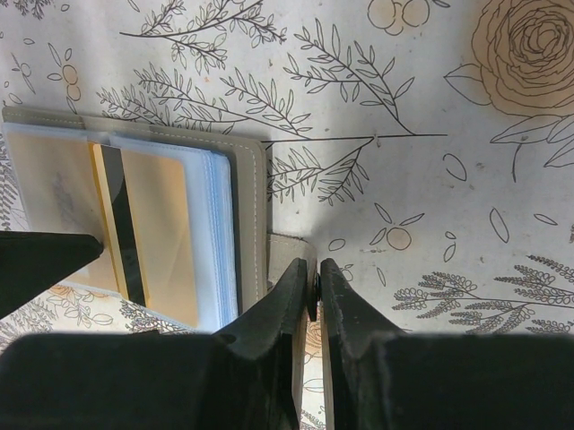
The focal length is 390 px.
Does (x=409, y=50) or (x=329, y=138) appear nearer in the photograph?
(x=409, y=50)

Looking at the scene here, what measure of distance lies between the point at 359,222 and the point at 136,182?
10.2 centimetres

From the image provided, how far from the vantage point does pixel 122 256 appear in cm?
20.6

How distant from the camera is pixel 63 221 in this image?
21.7 cm

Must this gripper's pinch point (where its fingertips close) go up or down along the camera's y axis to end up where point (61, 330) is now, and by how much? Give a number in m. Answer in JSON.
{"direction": "down", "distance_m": 0.062}

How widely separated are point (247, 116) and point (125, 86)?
0.064m

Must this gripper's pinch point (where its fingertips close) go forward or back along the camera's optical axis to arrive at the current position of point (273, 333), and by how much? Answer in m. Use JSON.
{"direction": "back", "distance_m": 0.071}

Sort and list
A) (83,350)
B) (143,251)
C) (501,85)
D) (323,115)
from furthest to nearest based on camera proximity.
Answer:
(143,251), (323,115), (501,85), (83,350)

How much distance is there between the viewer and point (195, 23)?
151 millimetres

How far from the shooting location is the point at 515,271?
128 mm

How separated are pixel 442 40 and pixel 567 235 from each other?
7.3cm

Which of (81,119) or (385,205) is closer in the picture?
(385,205)

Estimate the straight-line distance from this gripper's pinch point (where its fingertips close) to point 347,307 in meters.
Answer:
0.057

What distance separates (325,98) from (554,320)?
0.112m

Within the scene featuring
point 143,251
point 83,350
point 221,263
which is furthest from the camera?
point 143,251

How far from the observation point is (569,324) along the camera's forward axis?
0.410ft

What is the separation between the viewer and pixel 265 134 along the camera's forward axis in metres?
0.154

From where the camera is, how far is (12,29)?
0.648ft

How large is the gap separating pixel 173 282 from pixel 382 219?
0.107 meters

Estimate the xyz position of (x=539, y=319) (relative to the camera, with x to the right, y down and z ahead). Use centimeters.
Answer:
(8.9, 3.7, 12.9)

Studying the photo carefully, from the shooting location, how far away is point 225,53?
0.150 metres

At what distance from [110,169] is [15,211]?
116 mm

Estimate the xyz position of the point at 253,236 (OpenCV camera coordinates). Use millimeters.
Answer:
(-14, 9, 166)

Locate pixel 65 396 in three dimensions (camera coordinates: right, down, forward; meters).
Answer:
(-0.017, 0.014, 0.032)

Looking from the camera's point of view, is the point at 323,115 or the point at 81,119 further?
the point at 81,119

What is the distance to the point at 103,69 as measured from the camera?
18.0 cm

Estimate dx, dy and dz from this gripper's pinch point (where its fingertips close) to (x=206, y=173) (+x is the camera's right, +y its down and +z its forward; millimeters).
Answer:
(-42, -36, 8)
